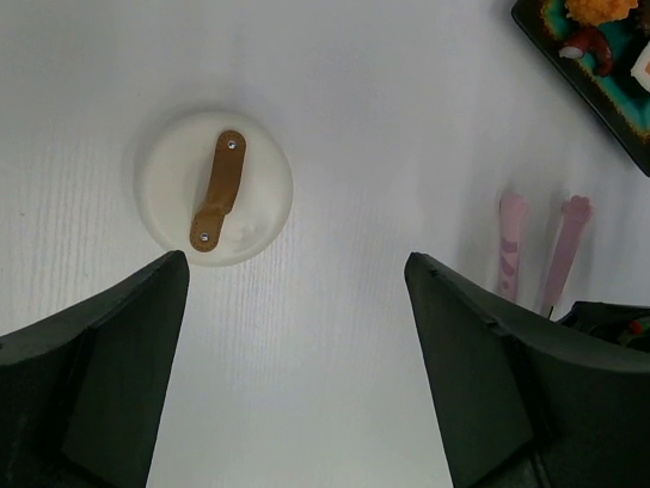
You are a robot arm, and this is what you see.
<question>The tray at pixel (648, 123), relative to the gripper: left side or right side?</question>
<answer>right</answer>
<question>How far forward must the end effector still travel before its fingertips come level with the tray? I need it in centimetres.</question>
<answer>24.0 cm</answer>
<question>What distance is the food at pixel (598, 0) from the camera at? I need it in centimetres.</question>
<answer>34.7 cm</answer>
